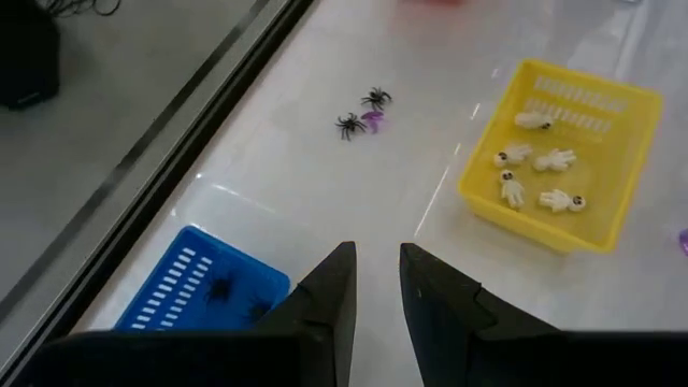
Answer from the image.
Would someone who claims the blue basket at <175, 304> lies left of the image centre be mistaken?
no

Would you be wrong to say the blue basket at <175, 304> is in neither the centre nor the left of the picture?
yes

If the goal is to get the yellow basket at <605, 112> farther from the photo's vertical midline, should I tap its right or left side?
left

